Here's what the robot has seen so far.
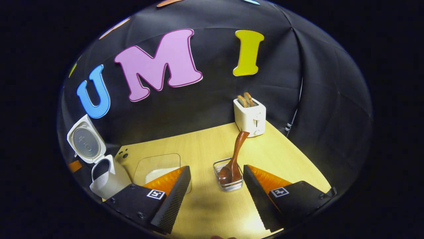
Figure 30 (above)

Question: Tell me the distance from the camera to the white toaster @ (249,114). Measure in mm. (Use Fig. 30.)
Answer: 447 millimeters

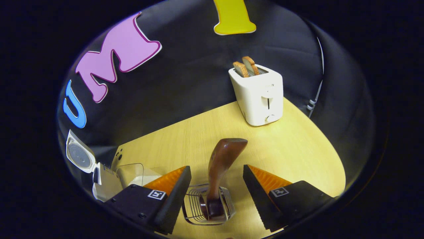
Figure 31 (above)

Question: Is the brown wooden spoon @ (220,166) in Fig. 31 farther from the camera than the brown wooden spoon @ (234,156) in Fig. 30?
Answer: No

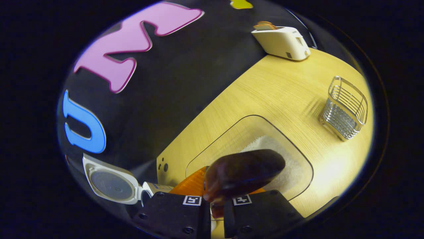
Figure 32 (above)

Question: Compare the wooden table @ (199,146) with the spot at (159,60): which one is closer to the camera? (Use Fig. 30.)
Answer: The spot at (159,60)

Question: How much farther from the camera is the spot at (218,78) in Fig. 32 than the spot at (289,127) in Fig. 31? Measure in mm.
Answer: 106 millimeters

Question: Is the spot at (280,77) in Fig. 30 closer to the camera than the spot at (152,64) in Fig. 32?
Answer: No

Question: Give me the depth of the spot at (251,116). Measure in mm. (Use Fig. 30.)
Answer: 450 millimeters

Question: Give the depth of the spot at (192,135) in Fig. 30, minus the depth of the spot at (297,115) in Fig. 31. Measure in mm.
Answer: 342 millimeters

